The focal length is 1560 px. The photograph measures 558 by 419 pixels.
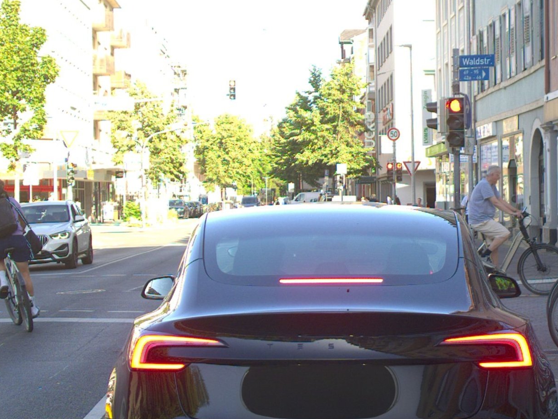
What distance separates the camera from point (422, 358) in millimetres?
5705

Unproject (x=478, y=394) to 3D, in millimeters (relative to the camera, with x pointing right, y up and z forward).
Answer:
(725, -667, 5663)

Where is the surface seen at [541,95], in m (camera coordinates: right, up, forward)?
(7.26, 3.13, 42.94)

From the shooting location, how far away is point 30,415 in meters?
10.9

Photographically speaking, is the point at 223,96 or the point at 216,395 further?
the point at 223,96

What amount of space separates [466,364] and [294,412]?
0.67 meters

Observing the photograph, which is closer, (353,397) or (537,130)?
(353,397)

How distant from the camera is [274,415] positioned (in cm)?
570

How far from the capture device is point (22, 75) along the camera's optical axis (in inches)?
1766

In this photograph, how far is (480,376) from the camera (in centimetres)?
574

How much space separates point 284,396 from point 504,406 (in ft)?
2.65

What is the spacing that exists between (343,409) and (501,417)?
58 centimetres

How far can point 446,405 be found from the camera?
5727mm

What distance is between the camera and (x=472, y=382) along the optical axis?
230 inches

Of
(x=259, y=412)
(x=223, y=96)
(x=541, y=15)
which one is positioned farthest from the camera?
(x=223, y=96)

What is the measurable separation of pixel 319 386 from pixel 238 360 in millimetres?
314

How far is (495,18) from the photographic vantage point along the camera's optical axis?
52937 mm

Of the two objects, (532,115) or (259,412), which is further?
(532,115)

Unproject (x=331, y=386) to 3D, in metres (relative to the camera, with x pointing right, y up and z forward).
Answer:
(0.19, -0.65, 5.74)

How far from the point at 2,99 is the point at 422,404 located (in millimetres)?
39795

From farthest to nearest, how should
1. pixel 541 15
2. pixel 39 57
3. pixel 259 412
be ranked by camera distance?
pixel 39 57 > pixel 541 15 > pixel 259 412

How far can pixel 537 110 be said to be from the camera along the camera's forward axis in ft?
143

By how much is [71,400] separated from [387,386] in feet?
20.5
